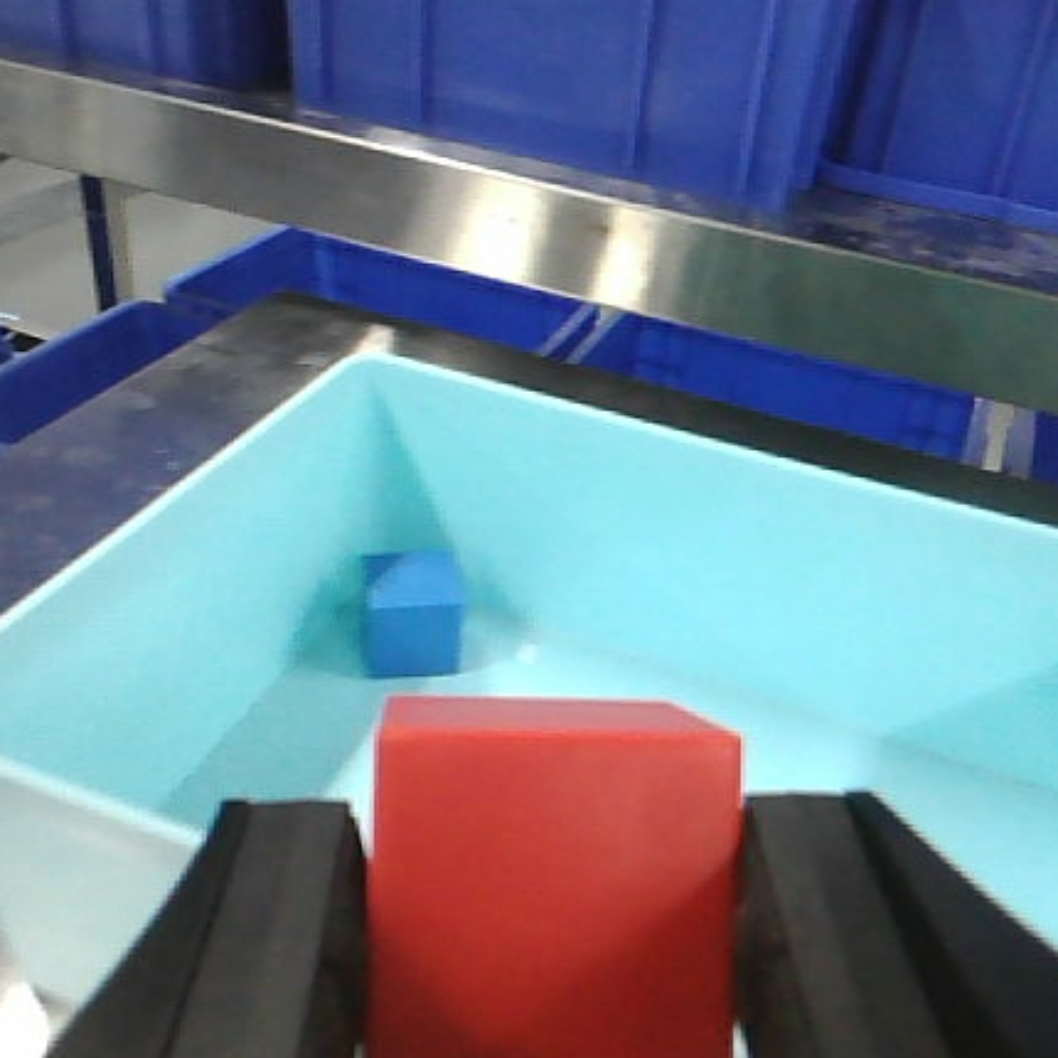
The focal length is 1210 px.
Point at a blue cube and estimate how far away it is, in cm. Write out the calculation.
Location: (412, 626)
Edge pixels: (414, 552), (414, 675)
Apparent span = 675 - 552 = 123 px
Actual span ≈ 4.6 cm
Distance = focal length * actual span / apparent span = 1210 * 4.6 / 123 = 45.3 cm
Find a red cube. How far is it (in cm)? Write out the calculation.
Location: (554, 835)
Edge pixels: (369, 901), (733, 910)
Apparent span = sqrt((733 - 369)^2 + (910 - 901)^2) = 364 px
Actual span ≈ 3.3 cm
Distance = focal length * actual span / apparent span = 1210 * 3.3 / 364 = 11.0 cm
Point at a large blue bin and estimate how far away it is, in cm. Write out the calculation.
Location: (685, 94)
Edge pixels: (303, 103), (830, 103)
Apparent span = 830 - 303 = 527 px
Actual span ≈ 31.1 cm
Distance = focal length * actual span / apparent span = 1210 * 31.1 / 527 = 71.4 cm
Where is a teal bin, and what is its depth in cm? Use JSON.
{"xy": [1051, 697], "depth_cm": 42.5}
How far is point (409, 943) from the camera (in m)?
0.109
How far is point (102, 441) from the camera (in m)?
0.584
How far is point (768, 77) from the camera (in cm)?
64.6
